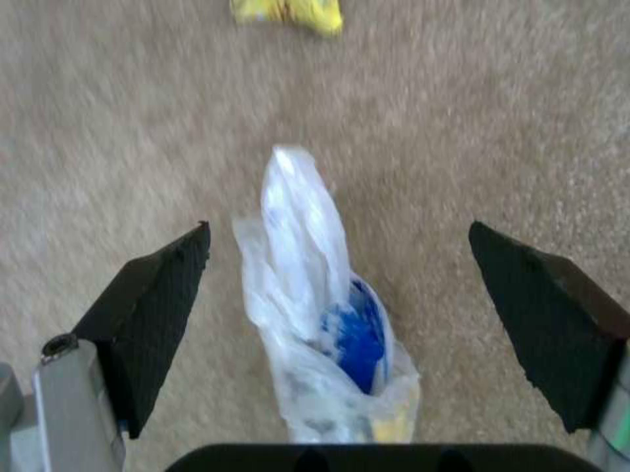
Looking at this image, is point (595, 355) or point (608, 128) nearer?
point (595, 355)

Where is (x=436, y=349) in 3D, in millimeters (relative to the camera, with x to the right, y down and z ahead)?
(83, 58, 217)

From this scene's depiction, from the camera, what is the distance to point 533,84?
0.229 m

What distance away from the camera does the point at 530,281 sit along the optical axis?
0.093 m

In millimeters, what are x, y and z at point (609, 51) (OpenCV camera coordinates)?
(205, -96, 221)

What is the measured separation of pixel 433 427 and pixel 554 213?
13.5cm

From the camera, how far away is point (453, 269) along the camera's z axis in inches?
8.78

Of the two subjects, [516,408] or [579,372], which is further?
[516,408]

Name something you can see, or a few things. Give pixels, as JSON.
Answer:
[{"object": "plastic bag", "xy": [328, 308]}]

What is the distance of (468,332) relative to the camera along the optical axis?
0.704ft

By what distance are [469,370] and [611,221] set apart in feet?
0.383

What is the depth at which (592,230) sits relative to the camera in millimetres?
208

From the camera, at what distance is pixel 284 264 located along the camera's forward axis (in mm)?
160

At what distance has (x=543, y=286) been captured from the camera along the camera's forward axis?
0.287 ft

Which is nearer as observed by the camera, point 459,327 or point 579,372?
point 579,372

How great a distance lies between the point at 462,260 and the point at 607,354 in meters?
0.157

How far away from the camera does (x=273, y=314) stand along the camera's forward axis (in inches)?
6.44

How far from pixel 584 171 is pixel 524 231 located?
0.050 m
